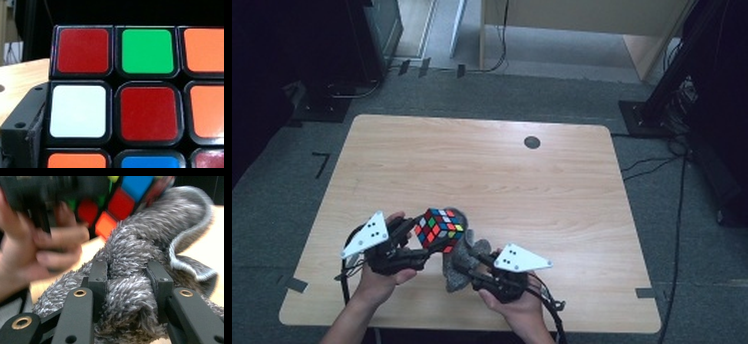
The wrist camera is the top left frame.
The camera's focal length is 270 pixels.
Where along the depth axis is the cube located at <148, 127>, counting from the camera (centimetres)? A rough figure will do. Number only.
8
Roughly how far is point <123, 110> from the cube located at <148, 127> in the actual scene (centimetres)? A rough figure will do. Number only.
1
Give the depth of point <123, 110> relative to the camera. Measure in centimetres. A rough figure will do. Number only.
8
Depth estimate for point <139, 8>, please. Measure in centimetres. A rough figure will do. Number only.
132
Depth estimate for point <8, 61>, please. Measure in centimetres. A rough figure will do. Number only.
198
